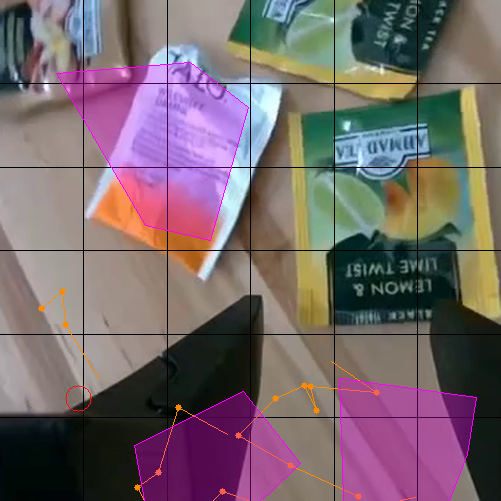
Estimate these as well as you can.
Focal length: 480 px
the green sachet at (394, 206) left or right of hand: Right.
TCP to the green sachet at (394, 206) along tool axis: 0.057 m.
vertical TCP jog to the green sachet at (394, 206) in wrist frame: Up: 0.011 m.
